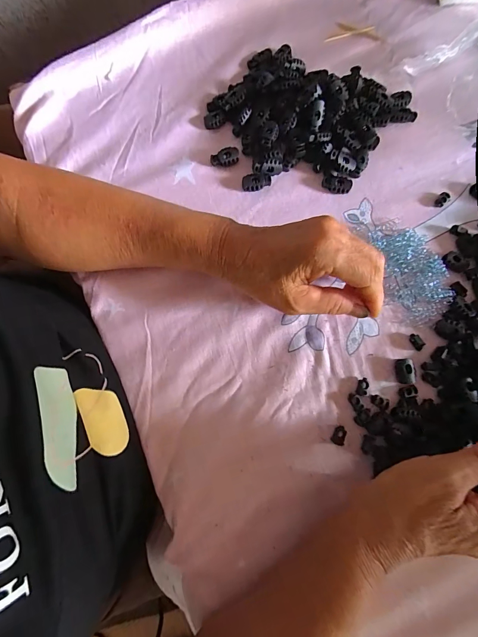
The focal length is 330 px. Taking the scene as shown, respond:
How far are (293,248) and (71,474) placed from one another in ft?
0.678

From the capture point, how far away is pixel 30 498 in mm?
183

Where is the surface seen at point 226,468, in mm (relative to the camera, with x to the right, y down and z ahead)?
(-10, 124, 277)

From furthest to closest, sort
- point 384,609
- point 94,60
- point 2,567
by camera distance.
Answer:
point 94,60 > point 384,609 > point 2,567

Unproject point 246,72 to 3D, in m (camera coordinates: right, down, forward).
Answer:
(0.008, -0.264, 0.352)

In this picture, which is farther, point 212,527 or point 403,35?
point 403,35

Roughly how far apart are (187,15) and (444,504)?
1.616ft

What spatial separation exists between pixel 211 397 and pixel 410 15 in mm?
471

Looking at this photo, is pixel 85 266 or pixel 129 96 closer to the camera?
pixel 85 266

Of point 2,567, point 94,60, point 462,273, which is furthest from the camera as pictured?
point 94,60

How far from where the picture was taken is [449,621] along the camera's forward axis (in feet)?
0.841

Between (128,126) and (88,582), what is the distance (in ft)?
1.277

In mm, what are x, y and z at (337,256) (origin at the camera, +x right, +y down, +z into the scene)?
(68, -43, 228)

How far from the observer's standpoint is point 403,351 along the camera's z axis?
0.299 m

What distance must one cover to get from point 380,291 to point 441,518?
0.149m

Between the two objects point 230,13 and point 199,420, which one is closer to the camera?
point 199,420

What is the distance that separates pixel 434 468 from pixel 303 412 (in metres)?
0.103

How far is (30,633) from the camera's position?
6.21 inches

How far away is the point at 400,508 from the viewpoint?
21.0 centimetres

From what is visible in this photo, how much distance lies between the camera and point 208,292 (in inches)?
12.31

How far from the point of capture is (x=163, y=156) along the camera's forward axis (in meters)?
0.336

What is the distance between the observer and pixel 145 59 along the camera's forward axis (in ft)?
1.155

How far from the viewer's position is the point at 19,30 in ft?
1.879
